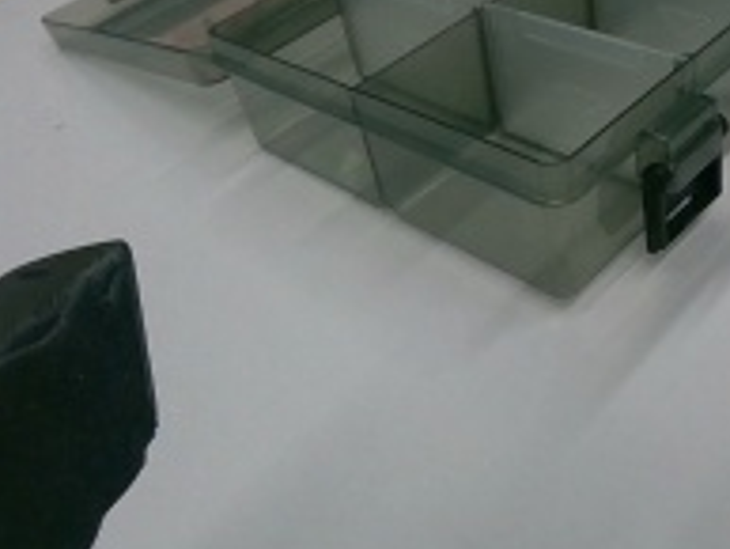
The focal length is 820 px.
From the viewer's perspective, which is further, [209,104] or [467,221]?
[209,104]

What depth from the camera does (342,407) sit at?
18.7cm

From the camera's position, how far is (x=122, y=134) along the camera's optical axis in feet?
0.97

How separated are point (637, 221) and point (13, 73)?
0.875 feet

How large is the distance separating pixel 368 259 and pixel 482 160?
55 mm

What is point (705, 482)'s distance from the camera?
151 mm

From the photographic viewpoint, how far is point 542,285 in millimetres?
196

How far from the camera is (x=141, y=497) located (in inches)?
7.15

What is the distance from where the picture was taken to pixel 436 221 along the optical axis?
0.703 feet

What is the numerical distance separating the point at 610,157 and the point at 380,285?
7.0 centimetres

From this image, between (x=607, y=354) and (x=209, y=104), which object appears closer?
(x=607, y=354)

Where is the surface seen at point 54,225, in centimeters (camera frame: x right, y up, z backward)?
(-9.4, 1.5, -26.6)

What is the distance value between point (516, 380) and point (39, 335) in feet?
0.40

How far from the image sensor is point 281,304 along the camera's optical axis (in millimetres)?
216

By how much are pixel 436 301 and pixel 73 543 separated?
5.18 inches

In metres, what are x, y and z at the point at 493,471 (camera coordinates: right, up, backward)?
(0.027, -0.041, -0.165)

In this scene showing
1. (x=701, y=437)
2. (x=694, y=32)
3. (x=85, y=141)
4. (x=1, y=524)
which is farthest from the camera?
(x=85, y=141)

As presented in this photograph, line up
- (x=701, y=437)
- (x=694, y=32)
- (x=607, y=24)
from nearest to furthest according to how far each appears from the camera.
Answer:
1. (x=701, y=437)
2. (x=694, y=32)
3. (x=607, y=24)

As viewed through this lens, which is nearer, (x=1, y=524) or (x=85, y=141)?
(x=1, y=524)

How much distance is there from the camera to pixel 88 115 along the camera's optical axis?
31.2cm

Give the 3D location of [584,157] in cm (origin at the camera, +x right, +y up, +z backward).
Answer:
(4.6, 2.4, -16.6)

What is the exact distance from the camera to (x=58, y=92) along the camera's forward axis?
1.086 feet

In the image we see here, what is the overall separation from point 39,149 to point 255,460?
17.0 centimetres
